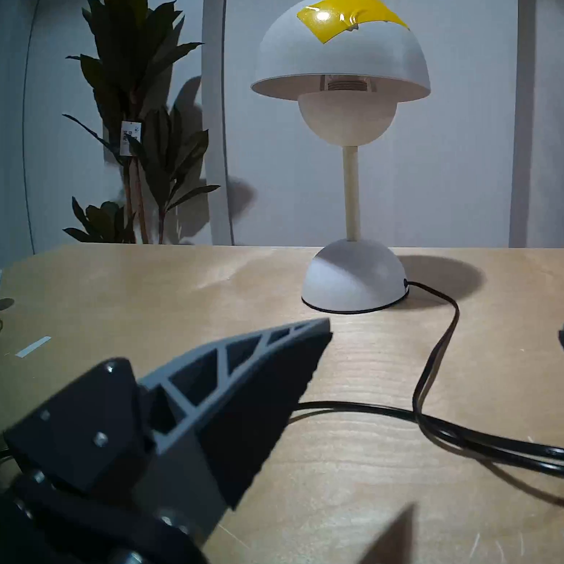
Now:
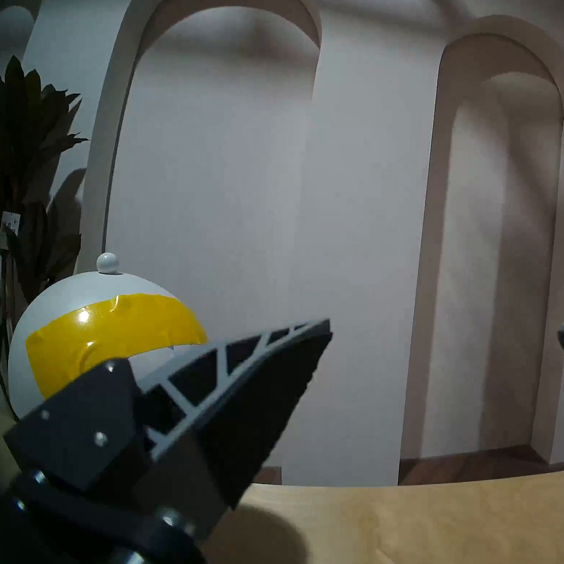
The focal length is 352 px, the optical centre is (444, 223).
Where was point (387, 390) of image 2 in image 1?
hidden
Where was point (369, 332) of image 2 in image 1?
[471, 204]
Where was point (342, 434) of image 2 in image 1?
hidden
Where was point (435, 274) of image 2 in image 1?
[528, 152]
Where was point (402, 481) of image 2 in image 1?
hidden
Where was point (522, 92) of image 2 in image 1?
out of view
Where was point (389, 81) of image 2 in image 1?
out of view
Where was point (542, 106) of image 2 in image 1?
out of view
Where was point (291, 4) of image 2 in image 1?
out of view
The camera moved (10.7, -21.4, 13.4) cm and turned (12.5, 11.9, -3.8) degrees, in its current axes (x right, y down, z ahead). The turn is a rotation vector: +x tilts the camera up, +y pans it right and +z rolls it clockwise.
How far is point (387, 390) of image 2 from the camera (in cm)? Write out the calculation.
Match in image 1: hidden, so can't triangulate
Estimated depth ≈ 161.9 cm
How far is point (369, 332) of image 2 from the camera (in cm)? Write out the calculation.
Match in image 1: (471, 204)
Lens distortion: small
Without the rotation = (471, 204) rotated by (-12.5, -11.9, 3.8) degrees = (396, 281)
Parallax in y = 281 − 332 = -51 px
Pixels from centre = 281 − 223 = 58 px
Depth = (focal length × move down − pixels from centre × move ahead) / parallax = (352 × (-21.4) − 58 × 13.4) / (-51) = (-7532.8 − 777.2) / (-51) = -8310 / (-51) = 162.9 cm
